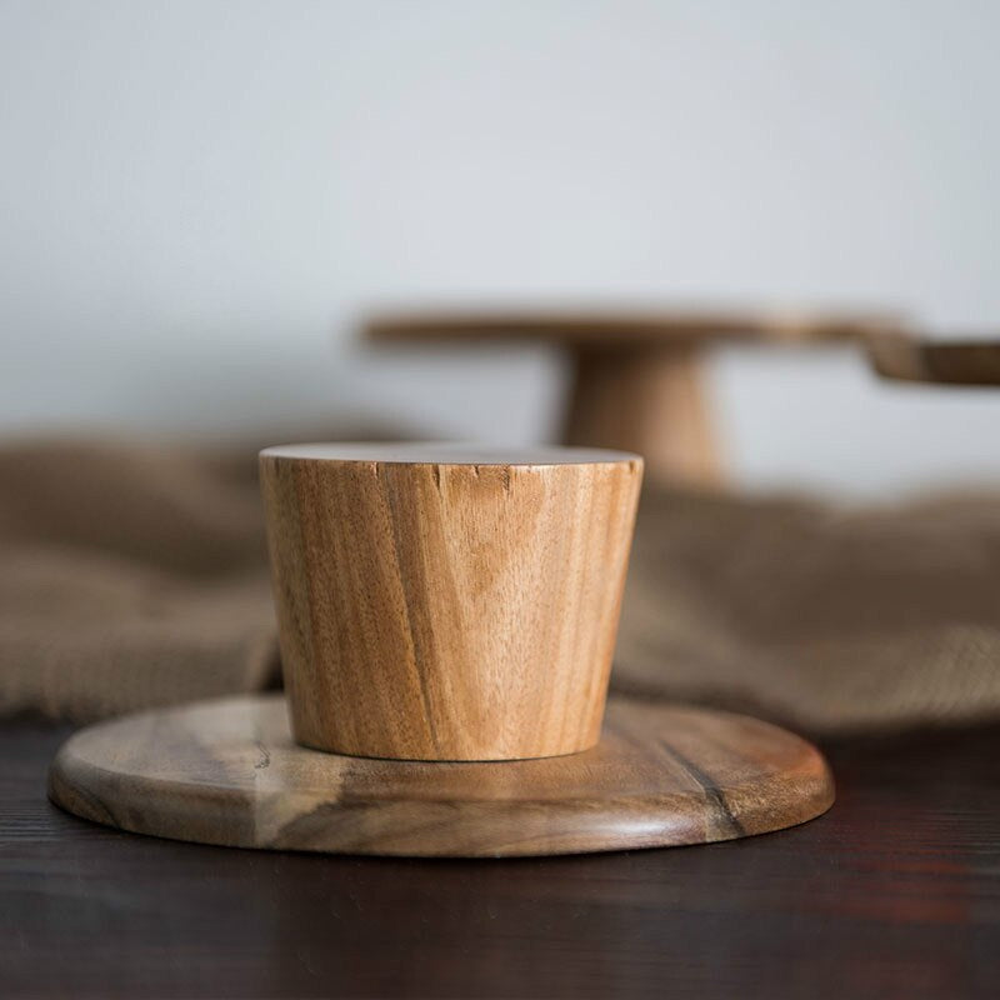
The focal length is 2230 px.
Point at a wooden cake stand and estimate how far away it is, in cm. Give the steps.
Position in the image: (444, 683)
Edges: (56, 758), (800, 739)
Size in pixels = sqrt((800 - 56)^2 + (758 - 739)^2) = 744 px
Physical size: about 20.0 cm
Distance from the camera = focal length * physical size / size in pixels = 2230 * 20.0 / 744 = 59.9 cm
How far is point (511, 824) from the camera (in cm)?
56.4
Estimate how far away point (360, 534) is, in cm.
59.6
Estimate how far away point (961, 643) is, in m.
0.783
